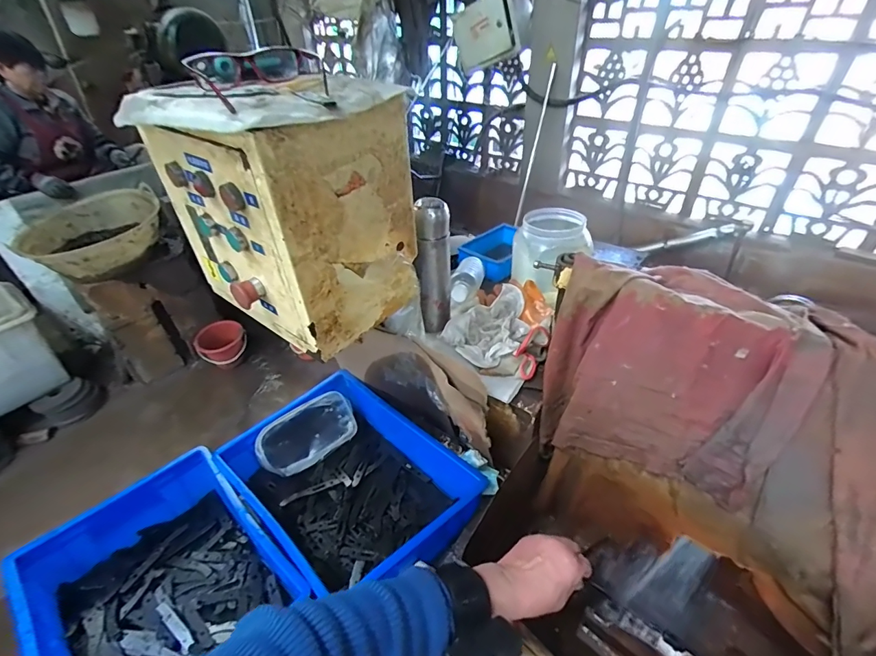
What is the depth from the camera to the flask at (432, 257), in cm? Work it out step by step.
Edges: (432, 197), (432, 333)
Physical span across the line of sight ≈ 24.1 cm
Apparent span = 333 - 197 = 136 px
Focal length ≈ 420 px
Distance from the camera = focal length · physical span / apparent span = 420 · 24.1 / 136 = 74.4 cm
